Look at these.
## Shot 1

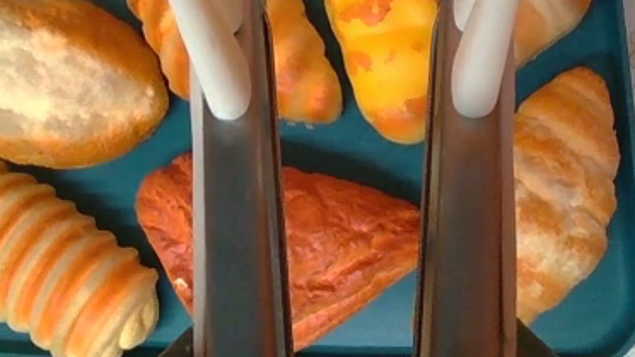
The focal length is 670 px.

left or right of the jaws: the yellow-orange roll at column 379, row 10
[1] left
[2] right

[2] right

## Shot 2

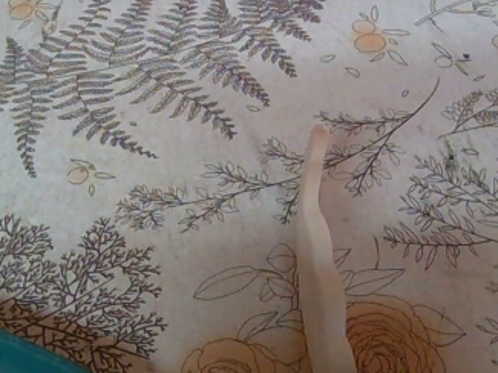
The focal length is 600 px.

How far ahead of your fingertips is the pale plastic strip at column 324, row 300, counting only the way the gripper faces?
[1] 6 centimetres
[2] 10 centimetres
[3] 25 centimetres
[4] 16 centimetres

[1] 6 centimetres

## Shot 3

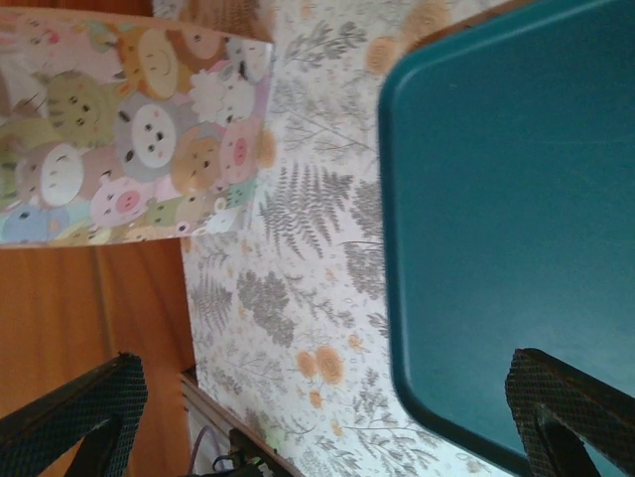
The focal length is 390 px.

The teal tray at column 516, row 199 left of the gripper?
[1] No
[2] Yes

[1] No

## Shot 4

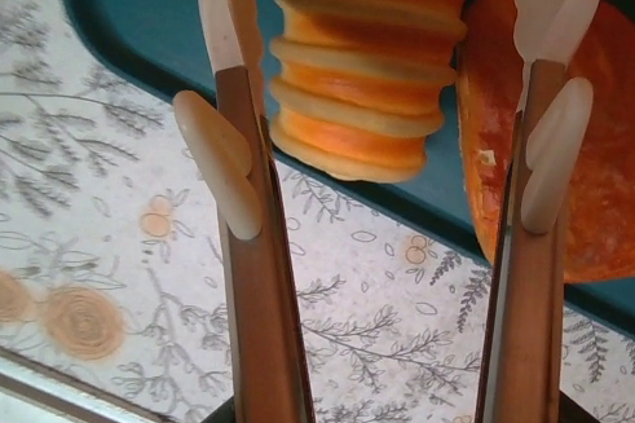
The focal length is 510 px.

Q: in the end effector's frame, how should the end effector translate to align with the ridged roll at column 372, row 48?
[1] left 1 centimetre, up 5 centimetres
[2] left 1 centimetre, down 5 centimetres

[1] left 1 centimetre, up 5 centimetres

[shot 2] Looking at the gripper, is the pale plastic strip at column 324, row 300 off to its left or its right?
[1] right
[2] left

[1] right

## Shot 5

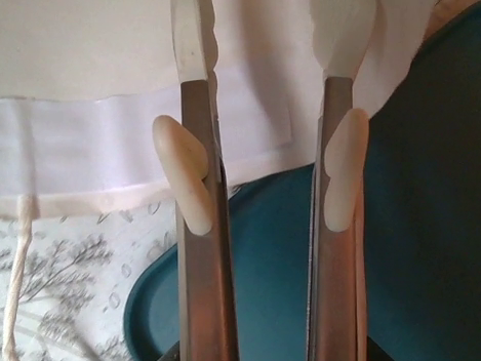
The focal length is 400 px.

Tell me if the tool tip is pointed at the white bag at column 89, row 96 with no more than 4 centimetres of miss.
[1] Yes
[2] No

[2] No

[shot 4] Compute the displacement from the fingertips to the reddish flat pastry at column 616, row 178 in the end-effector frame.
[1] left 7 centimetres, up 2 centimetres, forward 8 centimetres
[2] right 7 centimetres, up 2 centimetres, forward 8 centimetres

[2] right 7 centimetres, up 2 centimetres, forward 8 centimetres

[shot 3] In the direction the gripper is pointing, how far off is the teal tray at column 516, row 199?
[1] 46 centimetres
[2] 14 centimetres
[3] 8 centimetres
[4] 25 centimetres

[2] 14 centimetres

